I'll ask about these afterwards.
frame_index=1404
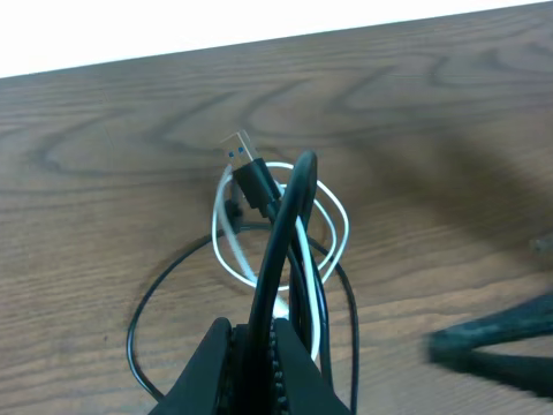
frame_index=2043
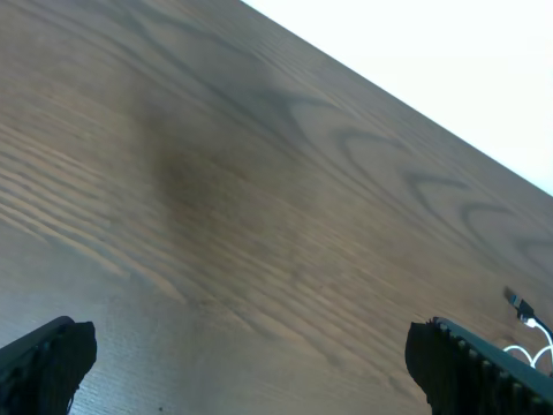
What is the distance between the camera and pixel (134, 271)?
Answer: 343 millimeters
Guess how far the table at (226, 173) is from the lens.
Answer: 400 millimeters
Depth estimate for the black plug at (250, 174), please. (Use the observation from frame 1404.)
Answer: 159 millimeters
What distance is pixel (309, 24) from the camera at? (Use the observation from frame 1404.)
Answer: 441 millimeters
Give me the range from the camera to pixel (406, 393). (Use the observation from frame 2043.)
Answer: 425 millimeters
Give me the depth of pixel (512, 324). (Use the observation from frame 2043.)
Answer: 507 millimeters
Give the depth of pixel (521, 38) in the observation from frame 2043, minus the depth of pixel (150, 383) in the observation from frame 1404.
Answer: 101 millimeters
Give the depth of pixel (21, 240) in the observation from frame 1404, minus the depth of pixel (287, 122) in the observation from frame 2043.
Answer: -131 millimeters
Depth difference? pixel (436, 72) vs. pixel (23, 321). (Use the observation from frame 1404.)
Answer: 175 millimeters
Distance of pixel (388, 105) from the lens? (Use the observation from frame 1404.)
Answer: 434 millimeters
